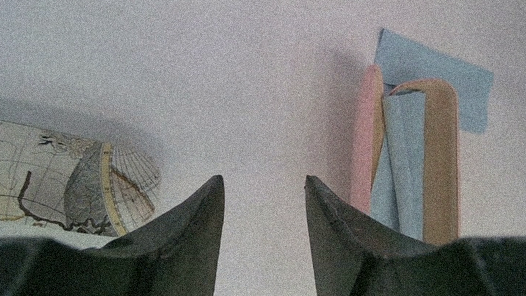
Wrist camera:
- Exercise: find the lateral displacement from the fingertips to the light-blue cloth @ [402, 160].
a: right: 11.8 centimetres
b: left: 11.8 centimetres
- a
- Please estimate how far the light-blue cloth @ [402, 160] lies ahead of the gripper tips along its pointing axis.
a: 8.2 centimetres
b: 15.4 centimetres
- a
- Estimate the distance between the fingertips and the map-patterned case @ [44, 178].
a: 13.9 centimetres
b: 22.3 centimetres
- a
